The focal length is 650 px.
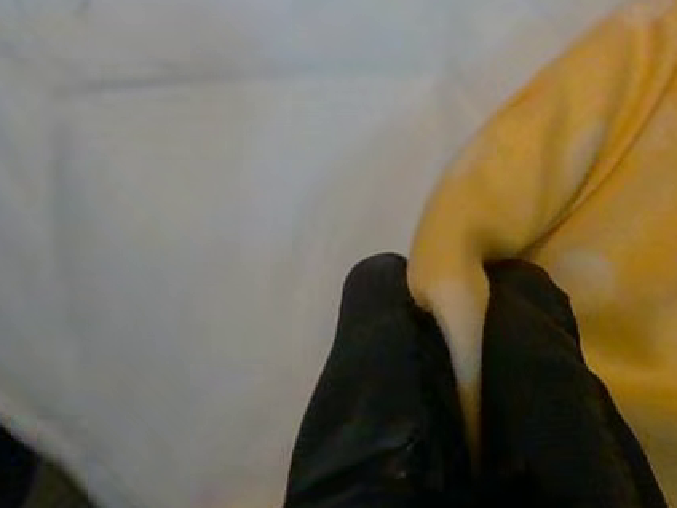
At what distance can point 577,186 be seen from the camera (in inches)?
3.51

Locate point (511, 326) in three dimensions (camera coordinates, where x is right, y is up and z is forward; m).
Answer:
(0.019, -0.008, 0.069)

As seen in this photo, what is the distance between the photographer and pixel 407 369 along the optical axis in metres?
0.063

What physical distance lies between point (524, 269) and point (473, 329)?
0.014m

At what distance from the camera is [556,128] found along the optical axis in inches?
3.50

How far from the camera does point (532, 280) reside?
0.077 meters

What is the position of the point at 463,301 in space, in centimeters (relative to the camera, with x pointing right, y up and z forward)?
(1.4, -0.5, 7.0)

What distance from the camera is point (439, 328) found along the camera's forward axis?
7.0cm

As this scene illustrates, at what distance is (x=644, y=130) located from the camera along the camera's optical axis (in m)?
0.093

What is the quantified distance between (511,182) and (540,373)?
3.1cm

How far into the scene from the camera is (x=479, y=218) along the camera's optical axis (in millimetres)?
82

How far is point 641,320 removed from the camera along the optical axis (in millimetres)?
89

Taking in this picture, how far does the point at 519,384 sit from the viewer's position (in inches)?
2.49

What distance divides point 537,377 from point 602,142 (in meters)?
0.044

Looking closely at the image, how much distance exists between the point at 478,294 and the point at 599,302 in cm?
2.7

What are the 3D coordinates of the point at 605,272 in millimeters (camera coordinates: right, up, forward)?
(38, -3, 90)
